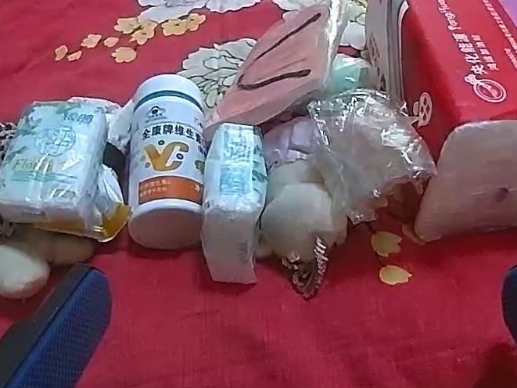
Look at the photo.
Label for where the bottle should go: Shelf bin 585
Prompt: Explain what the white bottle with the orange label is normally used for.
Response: It is normally used for storing vitamin supplements.

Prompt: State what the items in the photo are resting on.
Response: The items are resting on a red cloth with a floral pattern.

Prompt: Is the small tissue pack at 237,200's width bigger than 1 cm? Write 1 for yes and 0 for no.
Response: 1

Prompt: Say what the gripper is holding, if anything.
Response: The gripper is not holding anything.

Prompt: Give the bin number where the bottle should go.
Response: The bottle should go in bin 585.

